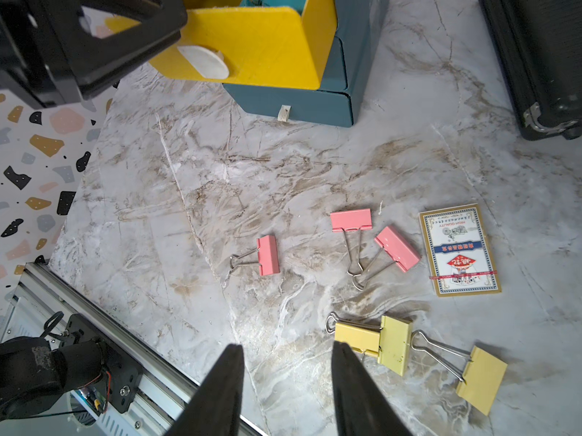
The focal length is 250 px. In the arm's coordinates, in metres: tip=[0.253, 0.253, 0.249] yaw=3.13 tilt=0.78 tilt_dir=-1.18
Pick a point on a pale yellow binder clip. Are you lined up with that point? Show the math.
Pale yellow binder clip: at (382, 341)
Spot straight below the gripper: (357, 305)
Gap right in the image ~ 0.026 m
Gap up in the image ~ -0.036 m
Image right, in the arm's axes = (cos(yaw), sin(yaw)) = (cos(3.13), sin(3.13)) = (-1.000, 0.012)
Image up, in the arm's axes = (-sin(yaw), cos(yaw)) = (-0.012, -1.000)
Move = gap right * image right + gap up * image up = 0.026 * (-1.000, 0.012) + (-0.036) * (-0.012, -1.000) = (-0.026, 0.036) m
Target = tip + move = (0.253, 0.253) + (-0.026, 0.036) = (0.227, 0.289) m
Distance to move = sqrt((-0.026)**2 + 0.036**2) = 0.044 m
Lined up (within 0.02 m)? 0.044 >= 0.02, so no
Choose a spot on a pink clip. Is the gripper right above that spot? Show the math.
Pink clip: at (401, 251)
Spot straight below the gripper: (357, 305)
Gap right in the image ~ 0.055 m
Gap up in the image ~ 0.060 m
Image right, in the arm's axes = (cos(yaw), sin(yaw)) = (cos(3.13), sin(3.13)) = (-1.000, 0.012)
Image up, in the arm's axes = (-sin(yaw), cos(yaw)) = (-0.012, -1.000)
Move = gap right * image right + gap up * image up = 0.055 * (-1.000, 0.012) + 0.060 * (-0.012, -1.000) = (-0.056, -0.059) m
Target = tip + move = (0.253, 0.253) + (-0.056, -0.059) = (0.197, 0.194) m
Distance to move = sqrt((-0.056)**2 + (-0.059)**2) = 0.081 m
Lined up (within 0.02 m)? 0.081 >= 0.02, so no
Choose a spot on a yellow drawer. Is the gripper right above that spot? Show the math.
Yellow drawer: at (272, 44)
Spot straight below the gripper: (357, 305)
Gap right in the image ~ -0.021 m
Gap up in the image ~ 0.167 m
Image right, in the arm's axes = (cos(yaw), sin(yaw)) = (cos(3.13), sin(3.13)) = (-1.000, 0.012)
Image up, in the arm's axes = (-sin(yaw), cos(yaw)) = (-0.012, -1.000)
Move = gap right * image right + gap up * image up = -0.021 * (-1.000, 0.012) + 0.167 * (-0.012, -1.000) = (0.019, -0.167) m
Target = tip + move = (0.253, 0.253) + (0.019, -0.167) = (0.272, 0.086) m
Distance to move = sqrt(0.019**2 + (-0.167)**2) = 0.168 m
Lined up (within 0.02 m)? 0.168 >= 0.02, so no
